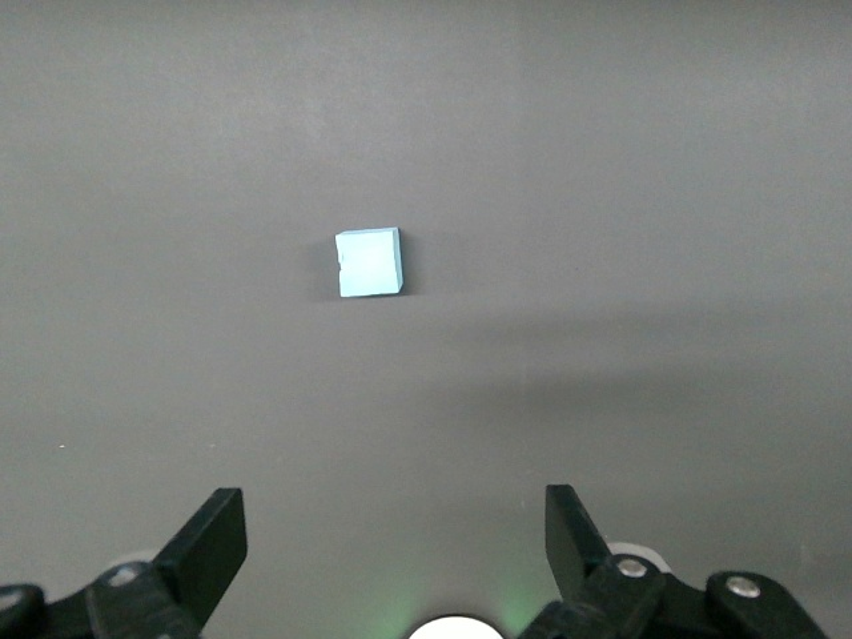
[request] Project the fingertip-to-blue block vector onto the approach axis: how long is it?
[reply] approximately 372mm
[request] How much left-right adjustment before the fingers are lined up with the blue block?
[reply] left 54mm
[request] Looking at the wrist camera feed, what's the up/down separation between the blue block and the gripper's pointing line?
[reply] up 104mm
